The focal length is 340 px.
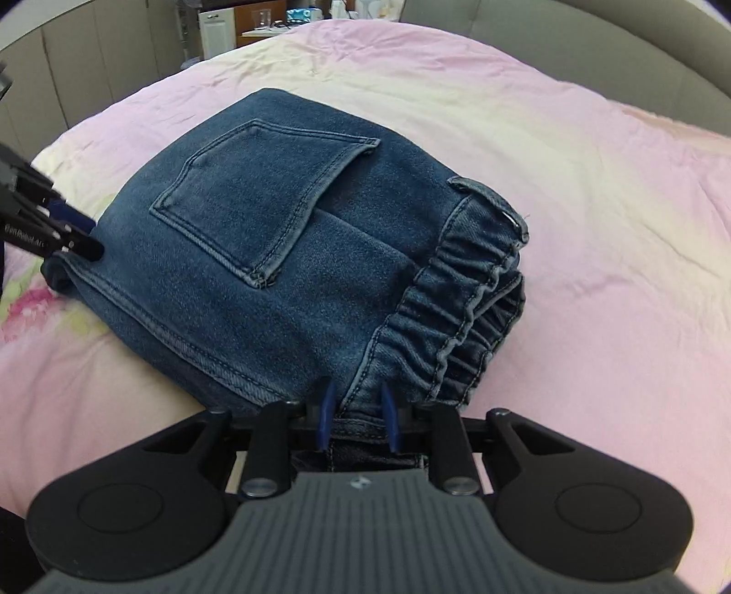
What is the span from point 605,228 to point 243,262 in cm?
30.9

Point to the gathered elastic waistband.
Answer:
(462,301)

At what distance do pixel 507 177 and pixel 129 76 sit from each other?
335.9 centimetres

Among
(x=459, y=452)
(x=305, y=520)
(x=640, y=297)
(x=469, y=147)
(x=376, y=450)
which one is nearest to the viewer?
(x=305, y=520)

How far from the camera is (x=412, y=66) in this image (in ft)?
1.48

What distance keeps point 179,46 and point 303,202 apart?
342.5 cm

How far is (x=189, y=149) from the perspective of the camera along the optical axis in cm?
21.1

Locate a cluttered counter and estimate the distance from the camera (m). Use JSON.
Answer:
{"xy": [273, 23], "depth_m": 1.212}

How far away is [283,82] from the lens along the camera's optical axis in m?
0.41

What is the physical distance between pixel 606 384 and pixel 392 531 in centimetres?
19.6

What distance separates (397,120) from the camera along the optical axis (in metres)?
0.34

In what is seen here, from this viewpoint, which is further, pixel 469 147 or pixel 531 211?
pixel 469 147

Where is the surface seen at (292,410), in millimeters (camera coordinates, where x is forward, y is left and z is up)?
(93, 20, -29)

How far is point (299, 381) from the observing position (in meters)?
0.14

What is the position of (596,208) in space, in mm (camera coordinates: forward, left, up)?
(271, -234, 101)

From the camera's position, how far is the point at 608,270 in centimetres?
22.6

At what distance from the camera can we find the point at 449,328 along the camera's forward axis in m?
0.15

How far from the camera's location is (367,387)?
125 millimetres

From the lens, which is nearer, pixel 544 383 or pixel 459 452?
pixel 459 452
